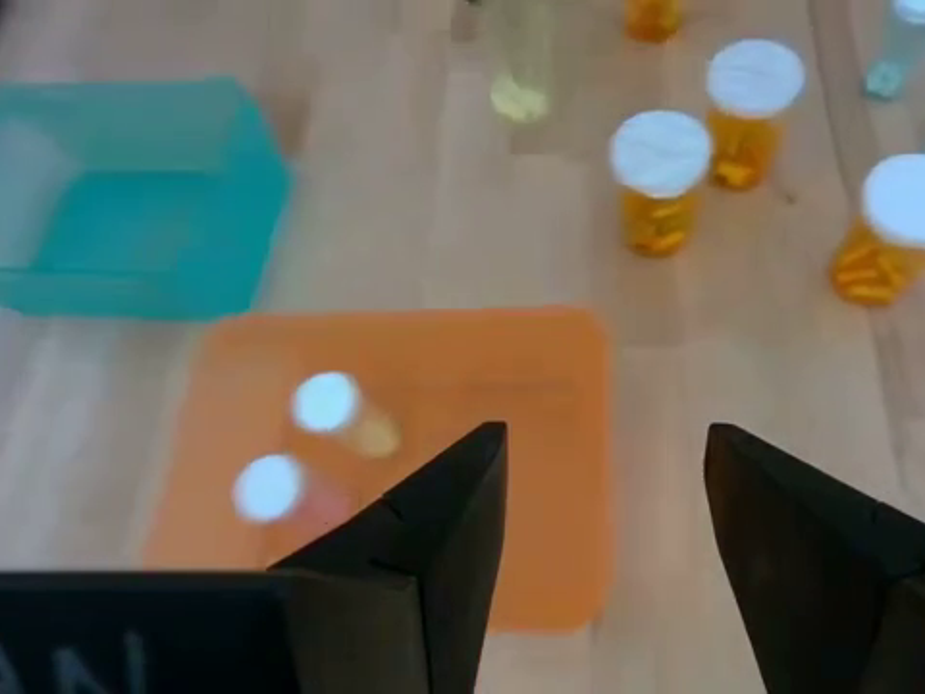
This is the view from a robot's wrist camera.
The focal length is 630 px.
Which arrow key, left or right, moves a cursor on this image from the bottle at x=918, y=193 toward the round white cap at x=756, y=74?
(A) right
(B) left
B
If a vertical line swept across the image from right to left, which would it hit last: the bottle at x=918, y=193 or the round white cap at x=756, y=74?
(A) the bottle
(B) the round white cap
B
